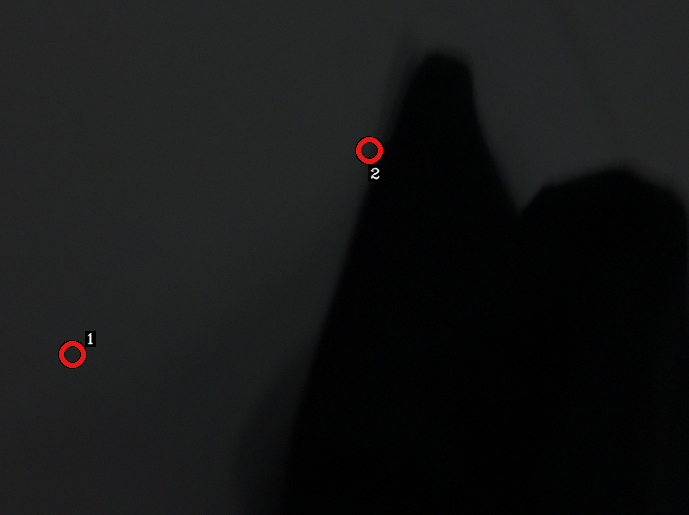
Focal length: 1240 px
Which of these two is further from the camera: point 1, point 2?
point 2

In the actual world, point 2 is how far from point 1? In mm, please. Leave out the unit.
106

